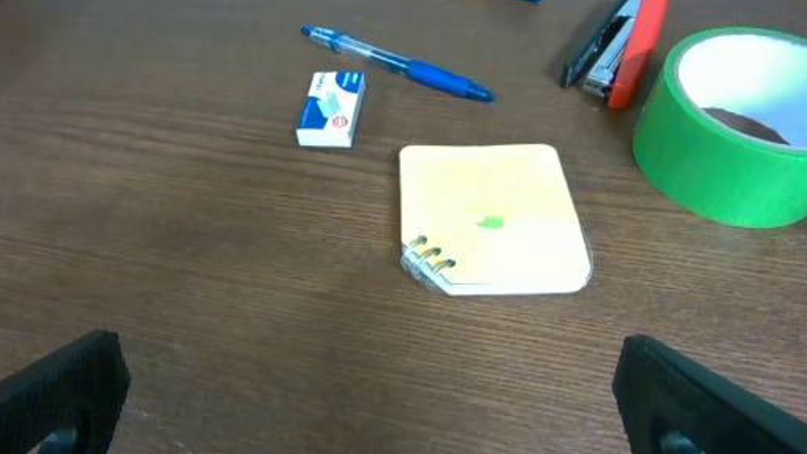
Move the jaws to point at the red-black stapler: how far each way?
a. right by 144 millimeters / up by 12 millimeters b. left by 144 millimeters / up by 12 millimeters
a
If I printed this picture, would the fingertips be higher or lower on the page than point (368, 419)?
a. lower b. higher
b
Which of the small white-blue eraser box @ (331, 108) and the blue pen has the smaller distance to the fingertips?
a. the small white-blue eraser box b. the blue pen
a
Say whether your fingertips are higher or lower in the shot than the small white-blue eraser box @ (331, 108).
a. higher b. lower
b
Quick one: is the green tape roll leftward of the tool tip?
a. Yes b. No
b
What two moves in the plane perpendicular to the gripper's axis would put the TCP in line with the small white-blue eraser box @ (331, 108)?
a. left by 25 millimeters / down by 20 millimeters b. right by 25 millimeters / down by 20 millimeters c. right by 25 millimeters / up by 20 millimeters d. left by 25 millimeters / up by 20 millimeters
a
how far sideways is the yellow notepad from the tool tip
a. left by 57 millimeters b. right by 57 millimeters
b
